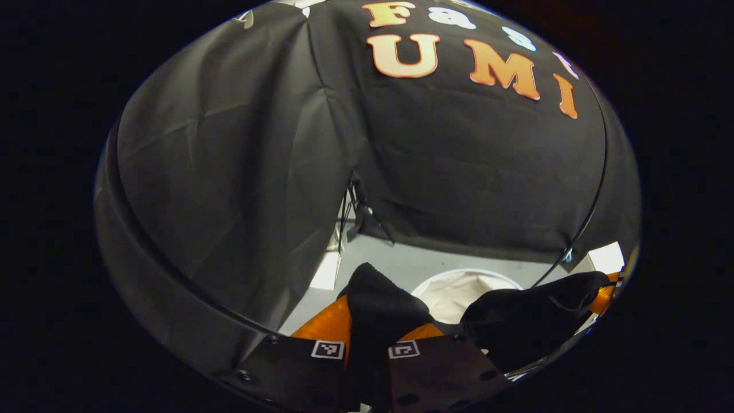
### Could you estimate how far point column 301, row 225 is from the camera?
78.0 cm

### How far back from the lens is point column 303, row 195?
77.0 cm

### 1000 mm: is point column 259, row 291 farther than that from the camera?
No

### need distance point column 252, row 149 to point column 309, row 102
37.3 cm

